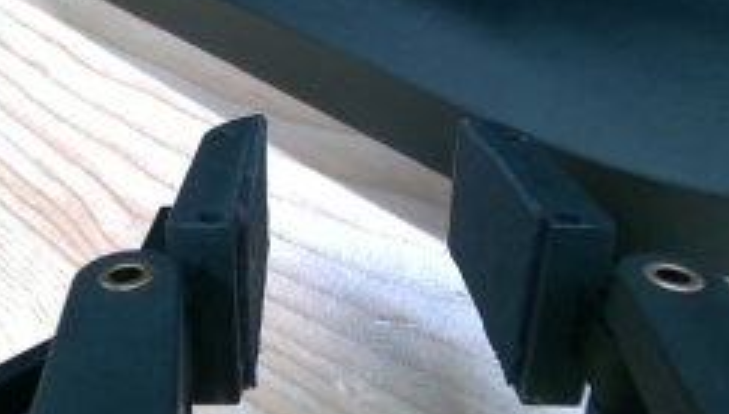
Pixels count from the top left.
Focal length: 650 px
Estimate the real-world distance between pixel (x=352, y=367) and pixel (x=691, y=13). Around 4.7 inches.
Taking 4.8 inches as the threshold, is pixel (x=205, y=322) beyond it from the camera? (yes/no) no
Depth reading at pixel (x=334, y=244)? Approximately 5.8 inches.
How far into the scene is pixel (x=487, y=226), counting from the camera? Roughly 3.7 inches from the viewpoint.
Pixel (x=715, y=223) and pixel (x=691, y=13): which of them is farther from the lens? My answer is pixel (x=691, y=13).
